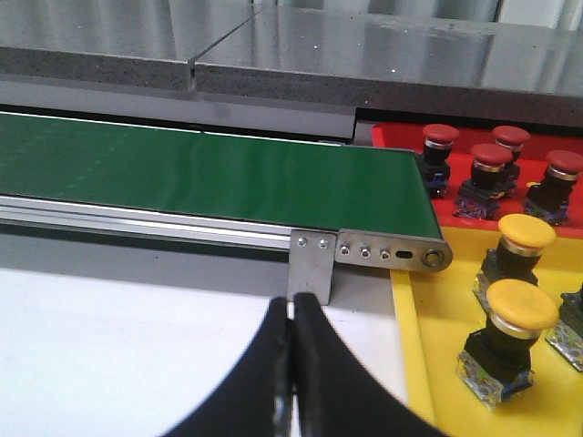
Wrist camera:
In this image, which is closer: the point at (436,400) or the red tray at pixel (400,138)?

the point at (436,400)

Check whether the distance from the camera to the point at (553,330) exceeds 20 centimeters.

yes

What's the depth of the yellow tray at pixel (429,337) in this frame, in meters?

roughly 0.329 meters

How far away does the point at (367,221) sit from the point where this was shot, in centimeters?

roughly 33.1 centimeters

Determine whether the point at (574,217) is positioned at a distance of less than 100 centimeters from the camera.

yes

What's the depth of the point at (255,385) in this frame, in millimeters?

roughly 74 millimeters

